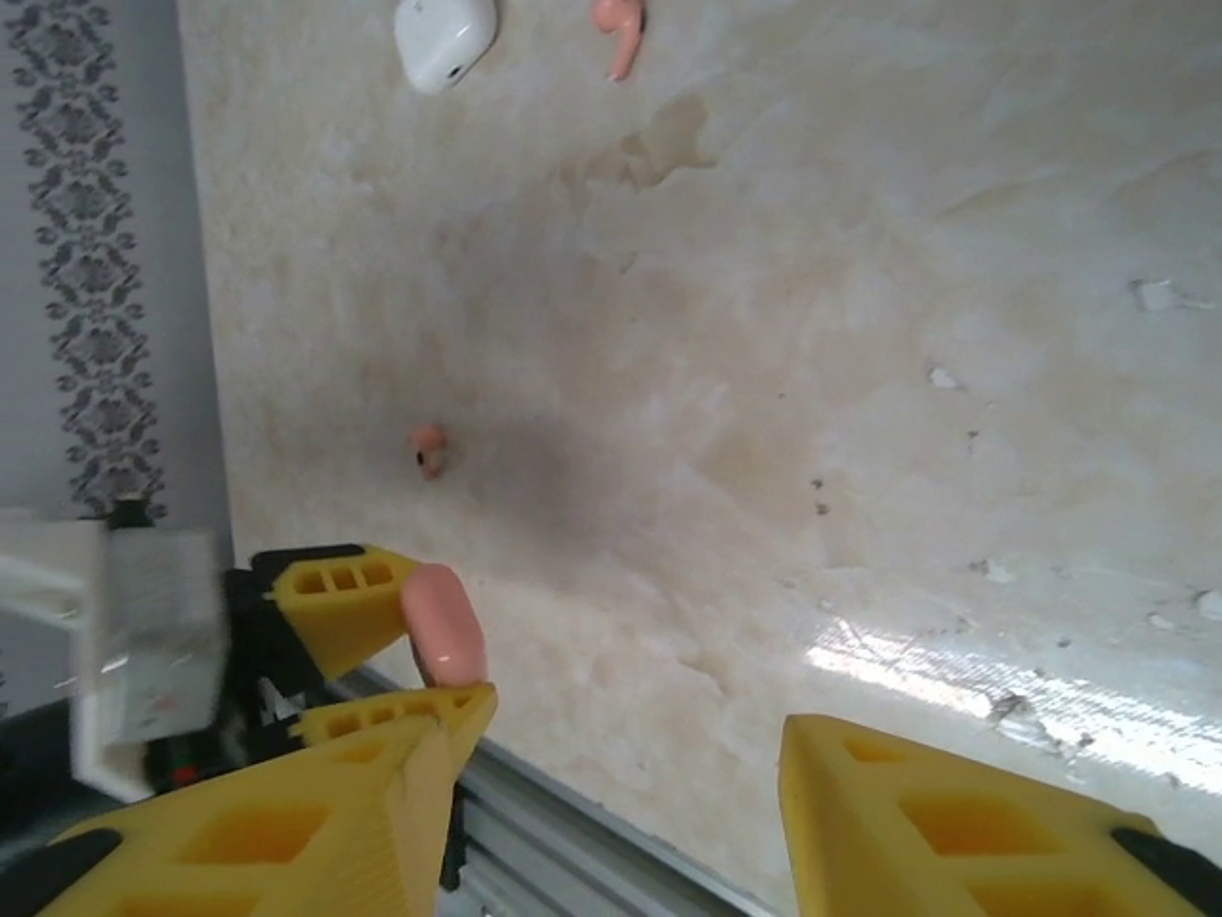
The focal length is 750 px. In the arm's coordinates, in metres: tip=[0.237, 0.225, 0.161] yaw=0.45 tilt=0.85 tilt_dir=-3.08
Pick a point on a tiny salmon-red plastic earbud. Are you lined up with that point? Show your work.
Tiny salmon-red plastic earbud: pixel (631, 27)
Spot straight below the gripper: (1031, 536)
Gap right in the picture ≈ -0.138 m
Gap up in the picture ≈ 0.160 m
Picture right, in the arm's axes = (cos(yaw), sin(yaw)) = (cos(0.45), sin(0.45)) = (0.900, 0.435)
Picture up, in the arm's axes = (-sin(yaw), cos(yaw)) = (-0.435, 0.900)
Move = gap right * picture right + gap up * picture up = -0.138 * (0.900, 0.435) + 0.160 * (-0.435, 0.900) = (-0.194, 0.084) m
New position = tip + move = (0.237, 0.225) + (-0.194, 0.084) = (0.043, 0.309) m
Distance to move = sqrt((-0.194)^2 + 0.084^2) = 0.211 m
Lined up (within 0.02 m)? 0.211 >= 0.02, so no
